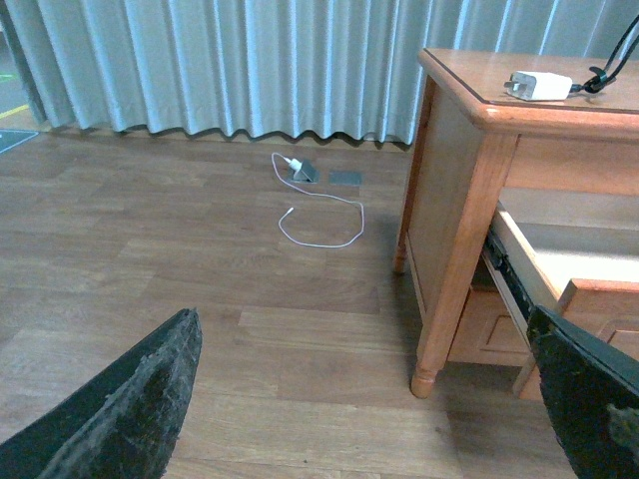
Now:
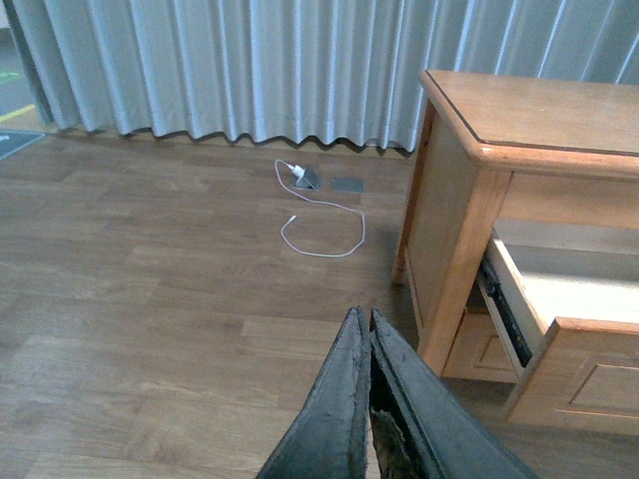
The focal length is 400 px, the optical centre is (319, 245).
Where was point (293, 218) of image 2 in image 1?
[290, 210]
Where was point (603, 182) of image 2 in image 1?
[614, 144]
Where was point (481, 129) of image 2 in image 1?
[486, 92]
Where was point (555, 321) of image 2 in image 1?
[571, 283]
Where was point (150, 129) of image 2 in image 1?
[145, 126]
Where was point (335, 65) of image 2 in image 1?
[332, 58]
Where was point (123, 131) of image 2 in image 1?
[117, 128]
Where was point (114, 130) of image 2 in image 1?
[108, 127]
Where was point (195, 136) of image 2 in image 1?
[190, 132]
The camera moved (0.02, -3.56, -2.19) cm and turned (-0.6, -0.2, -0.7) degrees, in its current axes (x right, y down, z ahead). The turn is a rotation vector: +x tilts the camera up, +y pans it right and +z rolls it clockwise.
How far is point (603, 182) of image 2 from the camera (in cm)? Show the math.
Same point in image 1: (614, 144)
Lens distortion: small
Without the rotation = (614, 144) rotated by (0.6, 0.2, 0.7) degrees = (618, 143)
Disparity in y = 143 - 182 = -39 px
Pixels from centre = 143 - 245 = -102 px
Depth = (focal length · move down - pixels from centre · move ahead) / disparity = (400 · (-3.56) - (-102) · (-2.19)) / (-39) = (-1424 - 223.38) / (-39) = -1647.38 / (-39) = 42.2 cm
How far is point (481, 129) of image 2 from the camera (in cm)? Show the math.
Same point in image 1: (486, 92)
Lens distortion: small
Without the rotation = (486, 92) rotated by (0.6, 0.2, 0.7) degrees = (490, 89)
Disparity in y = 89 - 129 = -40 px
Pixels from centre = 89 - 245 = -156 px
Depth = (focal length · move down - pixels from centre · move ahead) / disparity = (400 · (-3.56) - (-156) · (-2.19)) / (-40) = (-1424 - 341.64) / (-40) = -1765.64 / (-40) = 44.1 cm
